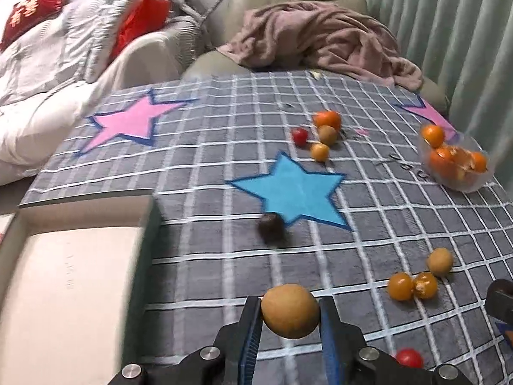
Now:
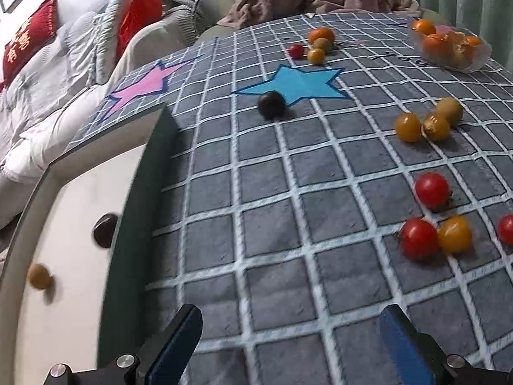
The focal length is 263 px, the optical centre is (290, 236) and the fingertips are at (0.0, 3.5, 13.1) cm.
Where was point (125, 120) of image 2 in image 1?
[106, 193]
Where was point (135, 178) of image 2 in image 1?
[125, 305]
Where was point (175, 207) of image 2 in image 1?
[163, 340]
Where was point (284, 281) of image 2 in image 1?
out of view
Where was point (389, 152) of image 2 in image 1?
[377, 311]
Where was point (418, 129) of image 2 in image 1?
[409, 288]
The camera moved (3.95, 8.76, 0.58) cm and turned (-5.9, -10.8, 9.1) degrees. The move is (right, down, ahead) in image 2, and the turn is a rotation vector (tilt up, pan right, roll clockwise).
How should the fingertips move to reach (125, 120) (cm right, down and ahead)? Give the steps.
Match in image 1: (106, 193)
Lens distortion: too large to triangulate
Depth by eye ≈ 22.3 cm
Right of the camera ≈ -17.9 cm
Down from the camera ≈ -12.6 cm
Offset = (right, down, depth) - fingertips = (-17.9, -12.6, 22.3) - (0.0, 3.5, 13.1) = (-17.9, -16.1, 9.2) cm
Between the fingers? no
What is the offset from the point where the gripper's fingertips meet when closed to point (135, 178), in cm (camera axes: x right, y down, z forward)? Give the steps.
Match in image 1: (125, 305)
Lens distortion: too large to triangulate
Depth by eye ≈ 15.9 cm
Right of the camera ≈ -11.0 cm
Down from the camera ≈ -4.1 cm
Offset = (right, down, depth) - fingertips = (-11.0, -4.1, 15.9) - (0.0, 3.5, 13.1) = (-11.0, -7.6, 2.8) cm
Between the fingers? no
